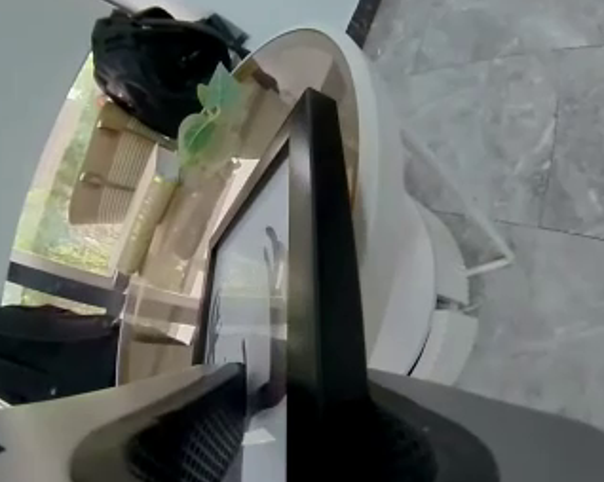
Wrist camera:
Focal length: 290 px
[request] From this vantage point, how far off is pixel [384, 23] in cm?
[reply] Maybe 95cm.
[request] distance from camera to pixel [33, 154] in cm?
[reply] I'd say 63cm.
[request] camera to pixel [23, 196] distance pls
Give it in cm.
[reply] The depth is 64cm.
[request] So how far away from us is pixel [390, 0] in this picture in cm?
[reply] Close to 97cm.
[request] Which of the two, pixel [234, 99] or pixel [509, 25], is further from the camera?
[reply] Looks like pixel [509, 25].
[request] camera to pixel [44, 353] distance pls
Give it in cm.
[reply] About 61cm.
